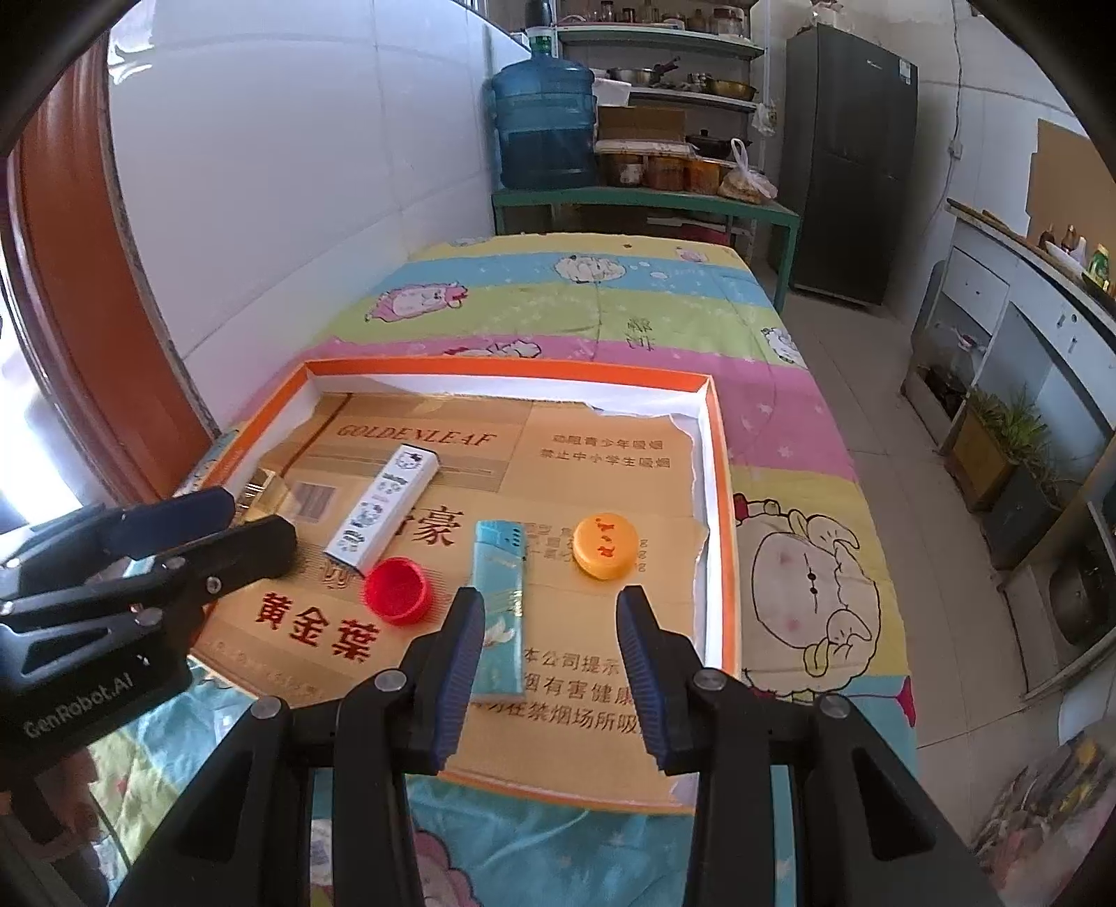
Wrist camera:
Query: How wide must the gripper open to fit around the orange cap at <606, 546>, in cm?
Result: Around 3.0 centimeters, I'd say.
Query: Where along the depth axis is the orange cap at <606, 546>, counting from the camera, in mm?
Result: I'd estimate 186 millimeters.
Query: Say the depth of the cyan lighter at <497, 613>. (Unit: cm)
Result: 16.8 centimeters from the camera.
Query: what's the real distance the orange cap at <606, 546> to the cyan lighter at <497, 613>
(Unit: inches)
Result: Approximately 2.2 inches.
